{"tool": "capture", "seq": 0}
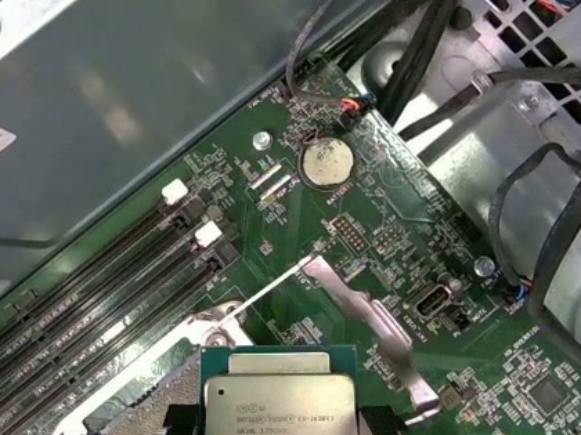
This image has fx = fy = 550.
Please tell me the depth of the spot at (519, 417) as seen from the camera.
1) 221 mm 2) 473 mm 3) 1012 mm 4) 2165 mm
1) 221 mm
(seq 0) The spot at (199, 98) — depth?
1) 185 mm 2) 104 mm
1) 185 mm
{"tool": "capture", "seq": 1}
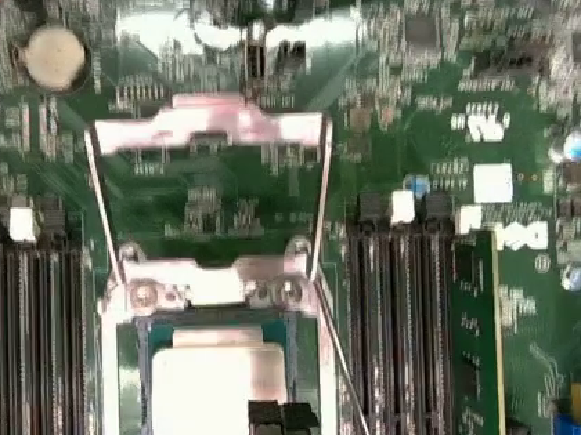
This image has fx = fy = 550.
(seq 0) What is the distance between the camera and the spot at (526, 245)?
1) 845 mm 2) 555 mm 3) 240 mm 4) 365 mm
3) 240 mm
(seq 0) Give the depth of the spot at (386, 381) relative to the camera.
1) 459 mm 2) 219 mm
2) 219 mm
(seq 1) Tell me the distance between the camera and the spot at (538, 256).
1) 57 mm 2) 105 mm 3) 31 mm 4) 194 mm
4) 194 mm
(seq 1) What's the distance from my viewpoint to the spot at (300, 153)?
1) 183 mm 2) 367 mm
1) 183 mm
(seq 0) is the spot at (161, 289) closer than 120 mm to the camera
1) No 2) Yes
1) No
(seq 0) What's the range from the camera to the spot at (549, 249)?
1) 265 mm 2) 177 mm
2) 177 mm
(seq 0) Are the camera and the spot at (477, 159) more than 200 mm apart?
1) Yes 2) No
1) Yes
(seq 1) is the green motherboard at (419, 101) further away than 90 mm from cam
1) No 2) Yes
2) Yes
